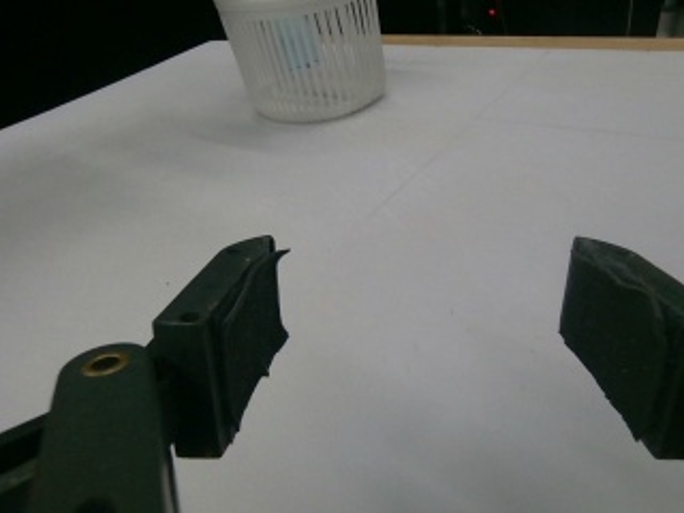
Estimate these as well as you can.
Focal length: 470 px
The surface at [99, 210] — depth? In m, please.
0.338 metres
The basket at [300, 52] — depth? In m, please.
0.337 metres
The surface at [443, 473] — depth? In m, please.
0.143 metres
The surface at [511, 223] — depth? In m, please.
0.226 metres
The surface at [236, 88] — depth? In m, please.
0.494 metres
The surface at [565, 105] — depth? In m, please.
0.307 metres
